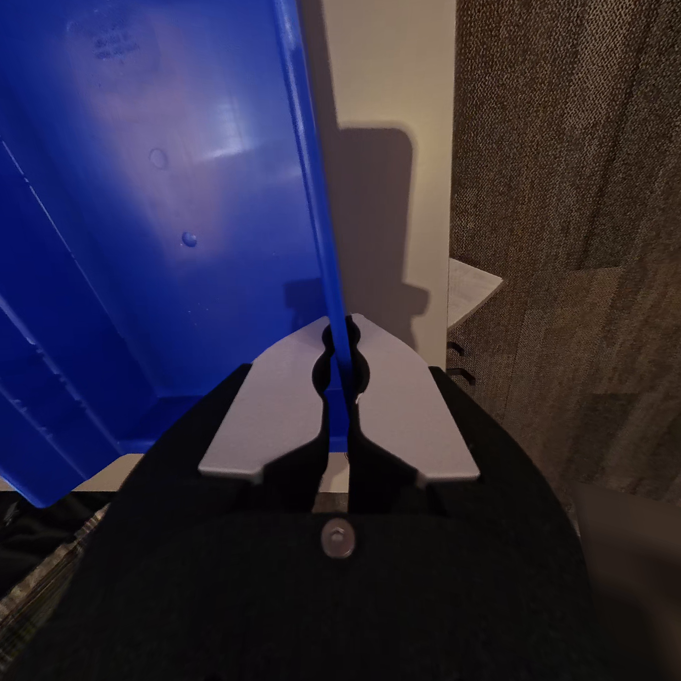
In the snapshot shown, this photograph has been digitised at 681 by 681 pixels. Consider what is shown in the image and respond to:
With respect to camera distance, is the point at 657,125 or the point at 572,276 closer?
the point at 657,125

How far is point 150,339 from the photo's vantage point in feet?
0.749

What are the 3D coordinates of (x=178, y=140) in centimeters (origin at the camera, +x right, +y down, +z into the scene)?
(-8.8, -10.8, 15.5)

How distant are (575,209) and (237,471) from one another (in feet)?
3.471

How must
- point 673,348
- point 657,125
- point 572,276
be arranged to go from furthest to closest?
point 673,348 → point 572,276 → point 657,125

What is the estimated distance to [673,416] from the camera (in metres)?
1.097

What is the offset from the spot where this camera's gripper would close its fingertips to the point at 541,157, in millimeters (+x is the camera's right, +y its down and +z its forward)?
(516, -460, 590)

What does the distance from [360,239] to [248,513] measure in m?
0.157

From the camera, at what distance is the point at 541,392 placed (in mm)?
1106

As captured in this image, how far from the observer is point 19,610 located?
365mm

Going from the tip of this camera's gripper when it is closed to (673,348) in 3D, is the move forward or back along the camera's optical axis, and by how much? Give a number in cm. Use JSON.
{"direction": "forward", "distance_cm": 81.5}

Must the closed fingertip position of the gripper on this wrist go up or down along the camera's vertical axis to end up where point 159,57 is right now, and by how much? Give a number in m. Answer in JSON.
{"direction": "up", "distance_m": 0.127}

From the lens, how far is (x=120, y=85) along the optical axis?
14.6cm

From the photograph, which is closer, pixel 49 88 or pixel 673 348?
pixel 49 88

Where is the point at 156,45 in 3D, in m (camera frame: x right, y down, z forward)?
(-0.087, -0.140, 0.136)

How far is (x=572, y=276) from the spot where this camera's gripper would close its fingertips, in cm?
103.9

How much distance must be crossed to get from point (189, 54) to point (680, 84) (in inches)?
41.95

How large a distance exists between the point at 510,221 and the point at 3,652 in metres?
1.240

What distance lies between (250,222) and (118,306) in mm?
129

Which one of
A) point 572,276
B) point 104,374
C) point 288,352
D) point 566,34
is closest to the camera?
point 288,352

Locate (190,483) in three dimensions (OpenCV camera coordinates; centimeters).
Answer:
(-3.2, 3.0, 6.1)

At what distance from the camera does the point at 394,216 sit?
0.548 feet

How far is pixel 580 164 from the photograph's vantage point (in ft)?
2.404

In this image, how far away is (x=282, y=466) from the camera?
6.5 centimetres

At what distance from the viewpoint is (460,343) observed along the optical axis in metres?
1.039

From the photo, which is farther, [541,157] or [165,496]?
[541,157]

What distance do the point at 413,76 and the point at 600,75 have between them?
889mm
